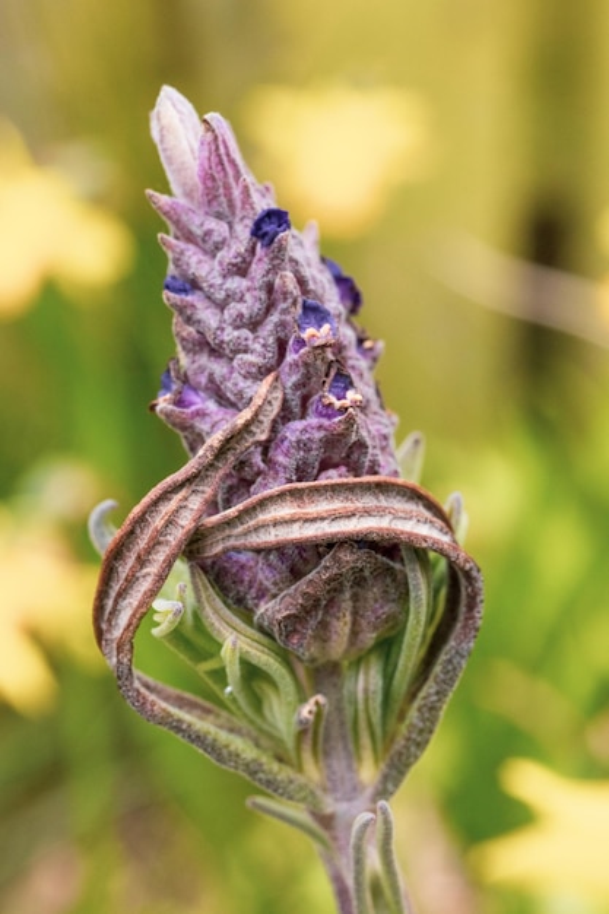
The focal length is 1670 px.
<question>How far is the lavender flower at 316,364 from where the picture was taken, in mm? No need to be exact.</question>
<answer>83</answer>
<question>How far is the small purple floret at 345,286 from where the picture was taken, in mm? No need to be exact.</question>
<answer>93</answer>
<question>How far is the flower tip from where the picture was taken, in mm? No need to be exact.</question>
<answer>86</answer>
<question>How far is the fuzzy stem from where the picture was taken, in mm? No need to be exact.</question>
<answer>93</answer>
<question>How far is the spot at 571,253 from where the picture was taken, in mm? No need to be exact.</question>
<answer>318</answer>
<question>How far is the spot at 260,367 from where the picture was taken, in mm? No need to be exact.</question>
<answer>84</answer>
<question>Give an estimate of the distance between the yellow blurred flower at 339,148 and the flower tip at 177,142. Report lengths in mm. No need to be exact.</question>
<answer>139</answer>
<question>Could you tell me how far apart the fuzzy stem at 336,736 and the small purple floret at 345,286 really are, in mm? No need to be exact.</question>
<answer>25</answer>
